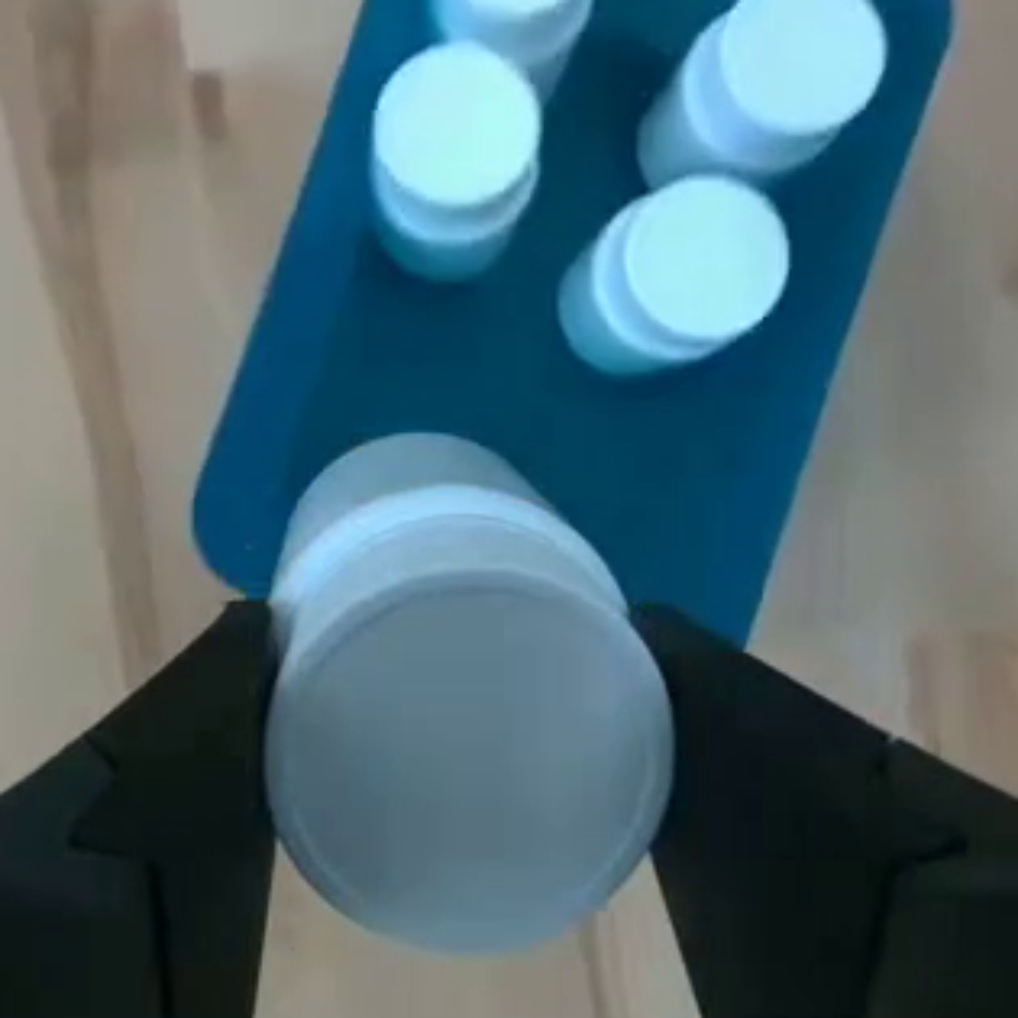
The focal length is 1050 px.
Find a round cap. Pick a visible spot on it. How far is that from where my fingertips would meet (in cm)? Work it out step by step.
Where the fingertips would meet: at (454, 655), depth ≈ 11.0 cm
Round cap: at (806, 37), depth ≈ 23.2 cm
Forward = object depth − fingertip depth = 23.2 − 11.0 = 12.2 cm
Right of the fingertips ≈ 9.0 cm
Down from the fingertips ≈ -11.6 cm
Straight-line distance = √(forward² + right² + down²) = √(12.2² + 9.0² + (-11.6)²) = 19.1 cm
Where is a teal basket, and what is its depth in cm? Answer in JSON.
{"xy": [660, 457], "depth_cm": 30.4}
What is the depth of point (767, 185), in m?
0.254
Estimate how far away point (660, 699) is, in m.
0.088
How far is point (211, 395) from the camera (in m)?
0.313
